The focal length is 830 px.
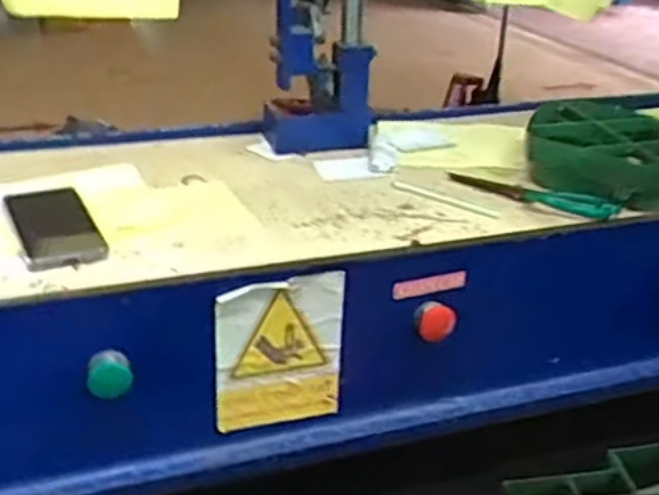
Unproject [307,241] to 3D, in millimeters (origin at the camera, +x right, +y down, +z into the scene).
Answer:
(-23, -6, 878)

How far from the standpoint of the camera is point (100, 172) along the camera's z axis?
3.167 feet

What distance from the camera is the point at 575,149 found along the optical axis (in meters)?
1.056

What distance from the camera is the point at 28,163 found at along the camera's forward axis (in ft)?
3.368

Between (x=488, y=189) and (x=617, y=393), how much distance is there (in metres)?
0.297

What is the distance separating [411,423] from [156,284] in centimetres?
33.0

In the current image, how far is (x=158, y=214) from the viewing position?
911 mm

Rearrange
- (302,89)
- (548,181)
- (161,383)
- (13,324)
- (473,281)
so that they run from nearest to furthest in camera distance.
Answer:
1. (13,324)
2. (161,383)
3. (473,281)
4. (548,181)
5. (302,89)

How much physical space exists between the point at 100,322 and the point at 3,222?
20.7 centimetres

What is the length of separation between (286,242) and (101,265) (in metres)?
0.189

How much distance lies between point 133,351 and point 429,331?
0.305m

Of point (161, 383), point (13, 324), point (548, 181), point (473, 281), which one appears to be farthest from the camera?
point (548, 181)

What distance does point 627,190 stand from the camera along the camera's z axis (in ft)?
3.301

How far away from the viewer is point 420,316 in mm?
874

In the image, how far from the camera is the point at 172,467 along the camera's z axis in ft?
2.702

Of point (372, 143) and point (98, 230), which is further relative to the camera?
point (372, 143)

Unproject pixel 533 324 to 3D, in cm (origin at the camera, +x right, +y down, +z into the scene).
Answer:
(23.5, 8.8, 94.7)

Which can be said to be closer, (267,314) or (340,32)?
(267,314)

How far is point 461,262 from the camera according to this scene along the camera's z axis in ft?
2.834

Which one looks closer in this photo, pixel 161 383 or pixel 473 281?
pixel 161 383

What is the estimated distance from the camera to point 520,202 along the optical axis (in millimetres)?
1000

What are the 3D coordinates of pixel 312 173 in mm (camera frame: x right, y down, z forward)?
(-21, -94, 1060)

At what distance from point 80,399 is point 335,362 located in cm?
25.7
